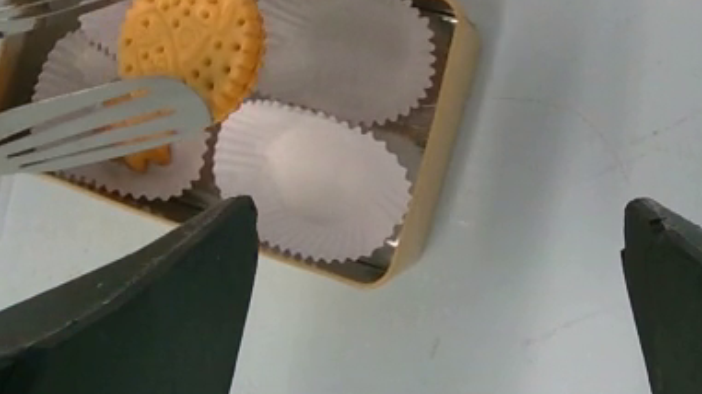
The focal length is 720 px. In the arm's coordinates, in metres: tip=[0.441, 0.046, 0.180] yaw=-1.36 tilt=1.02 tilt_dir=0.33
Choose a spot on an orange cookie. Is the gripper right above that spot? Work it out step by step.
Orange cookie: pixel (192, 41)
Where the gripper would land: (512, 215)
Error right in the picture: about -0.081 m
Error up in the picture: about 0.050 m
Picture right, in the arm's axes = (cos(yaw), sin(yaw)) = (cos(-1.36), sin(-1.36)) = (0.209, -0.978)
Picture up, in the arm's axes = (-sin(yaw), cos(yaw)) = (0.978, 0.209)
Move = error right * picture right + error up * picture up = -0.081 * (0.209, -0.978) + 0.050 * (0.978, 0.209) = (0.032, 0.090) m
New position = tip + move = (0.441, 0.046) + (0.032, 0.090) = (0.473, 0.136) m
Distance to move = sqrt(0.032^2 + 0.090^2) = 0.096 m
Lined up (within 0.02 m)? 0.096 >= 0.02, so no
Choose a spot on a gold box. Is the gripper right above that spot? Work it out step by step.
Gold box: pixel (456, 81)
Where the gripper would land: (512, 215)
Error right in the picture: about -0.019 m
Error up in the picture: about 0.053 m
Picture right, in the arm's axes = (cos(yaw), sin(yaw)) = (cos(-1.36), sin(-1.36)) = (0.209, -0.978)
Picture up, in the arm's axes = (-sin(yaw), cos(yaw)) = (0.978, 0.209)
Move = error right * picture right + error up * picture up = -0.019 * (0.209, -0.978) + 0.053 * (0.978, 0.209) = (0.048, 0.030) m
New position = tip + move = (0.441, 0.046) + (0.048, 0.030) = (0.489, 0.076) m
Distance to move = sqrt(0.048^2 + 0.030^2) = 0.057 m
Lined up (within 0.02 m)? 0.057 >= 0.02, so no
